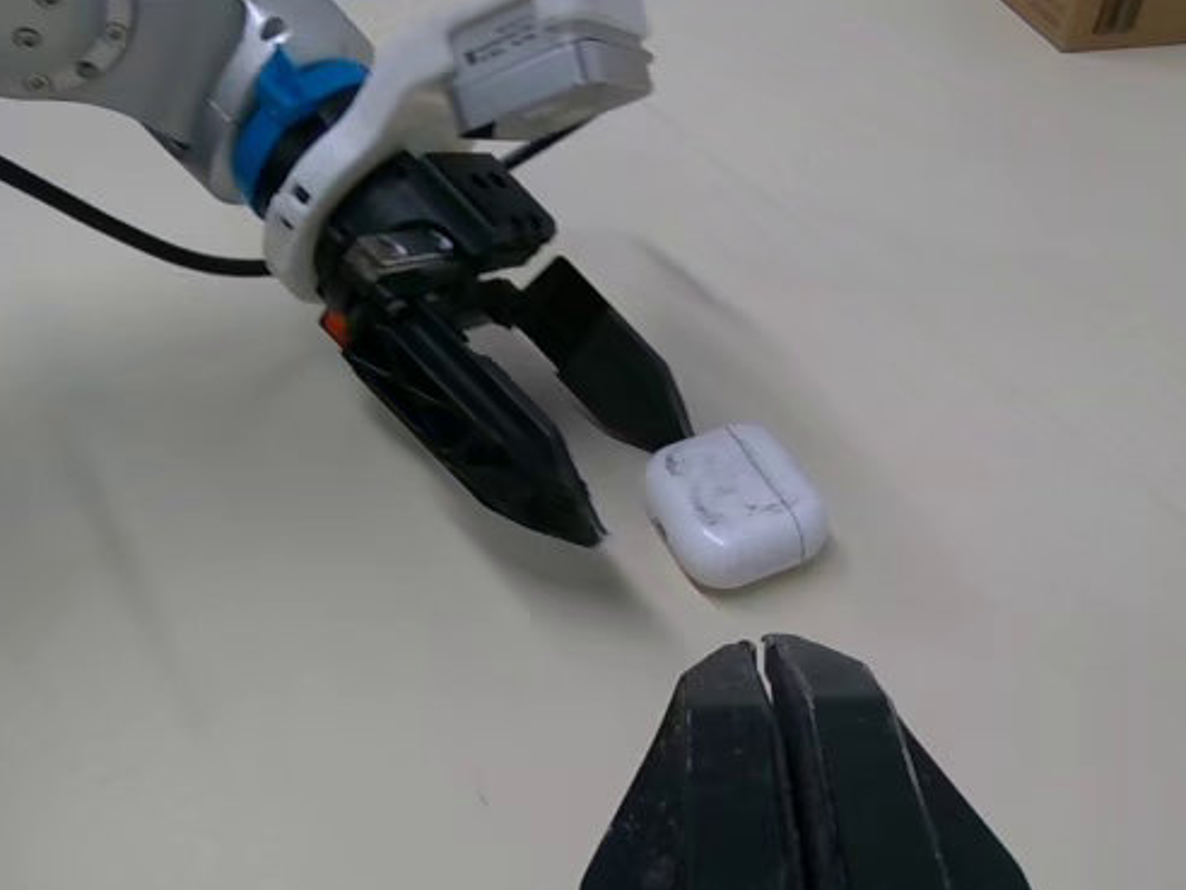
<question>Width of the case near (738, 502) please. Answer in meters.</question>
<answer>0.044 meters</answer>
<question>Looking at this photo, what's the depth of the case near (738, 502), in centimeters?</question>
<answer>26.0 centimeters</answer>
